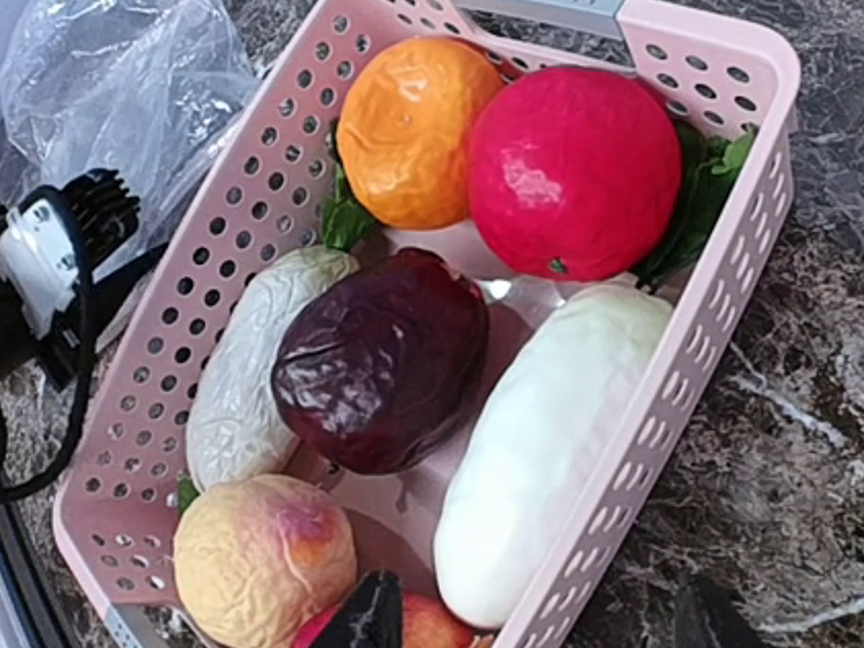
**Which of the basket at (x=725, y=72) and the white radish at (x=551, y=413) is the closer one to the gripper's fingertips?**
the white radish

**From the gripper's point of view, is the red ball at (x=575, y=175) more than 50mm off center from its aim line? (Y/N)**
N

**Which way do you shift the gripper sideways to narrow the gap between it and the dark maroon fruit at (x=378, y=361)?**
left

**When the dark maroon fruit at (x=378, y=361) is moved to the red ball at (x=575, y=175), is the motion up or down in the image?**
up

